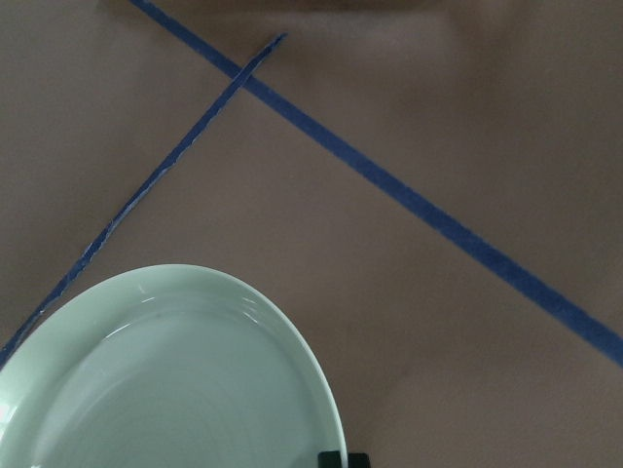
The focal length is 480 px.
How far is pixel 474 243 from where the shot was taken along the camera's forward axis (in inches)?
9.51

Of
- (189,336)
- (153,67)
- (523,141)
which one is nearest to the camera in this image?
(189,336)

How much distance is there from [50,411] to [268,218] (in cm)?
14.4

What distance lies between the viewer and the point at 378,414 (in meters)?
0.23

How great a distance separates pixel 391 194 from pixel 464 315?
76mm

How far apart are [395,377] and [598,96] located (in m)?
0.18

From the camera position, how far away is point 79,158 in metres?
0.35

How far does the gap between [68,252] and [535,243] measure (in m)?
0.29

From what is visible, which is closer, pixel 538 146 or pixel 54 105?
pixel 538 146

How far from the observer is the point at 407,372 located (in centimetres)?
23.4

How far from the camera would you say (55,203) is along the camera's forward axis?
34.0 cm

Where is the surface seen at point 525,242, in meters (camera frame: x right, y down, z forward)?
(0.085, 0.004, 0.235)

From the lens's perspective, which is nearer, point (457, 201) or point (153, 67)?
point (457, 201)

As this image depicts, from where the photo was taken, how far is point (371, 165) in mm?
271

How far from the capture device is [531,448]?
0.21 m

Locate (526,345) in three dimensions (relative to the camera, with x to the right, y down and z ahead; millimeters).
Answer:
(81, 52, 222)

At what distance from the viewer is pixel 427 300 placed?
0.24m

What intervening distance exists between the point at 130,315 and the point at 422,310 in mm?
141

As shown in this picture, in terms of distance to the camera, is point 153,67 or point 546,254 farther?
point 153,67

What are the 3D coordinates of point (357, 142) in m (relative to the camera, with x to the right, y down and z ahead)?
(0.003, -0.054, 0.279)

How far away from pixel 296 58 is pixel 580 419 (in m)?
0.26

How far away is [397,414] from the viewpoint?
23.0cm

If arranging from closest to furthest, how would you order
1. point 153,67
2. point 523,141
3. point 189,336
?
point 189,336, point 523,141, point 153,67
